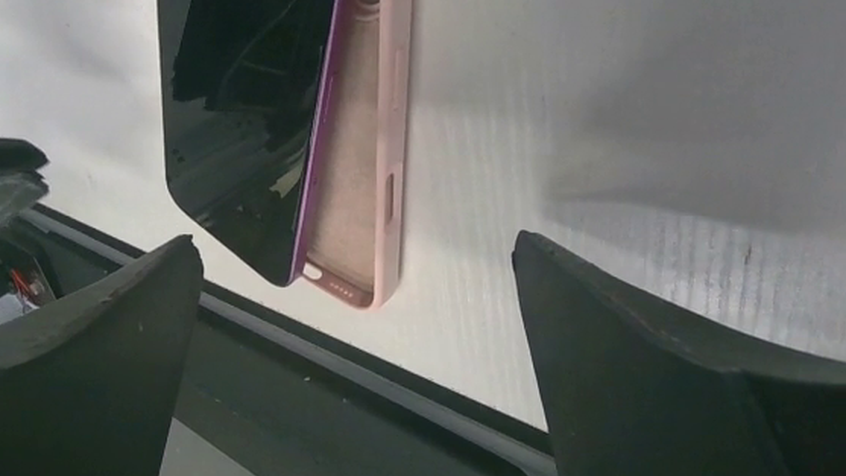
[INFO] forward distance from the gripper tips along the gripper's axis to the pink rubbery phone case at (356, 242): 34 millimeters
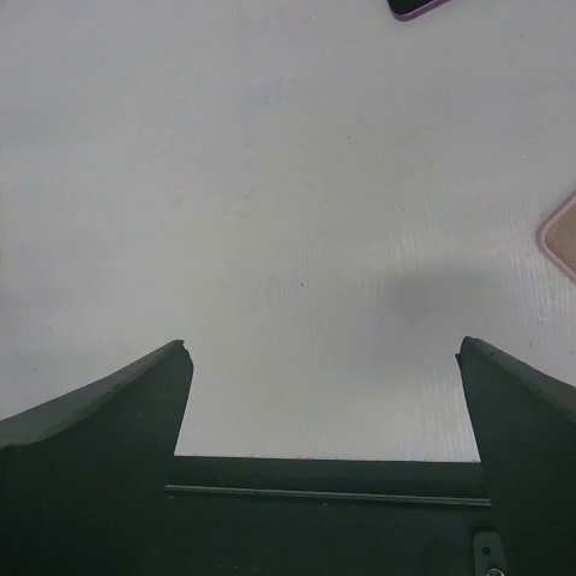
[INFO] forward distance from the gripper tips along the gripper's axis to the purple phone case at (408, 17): 299 millimeters
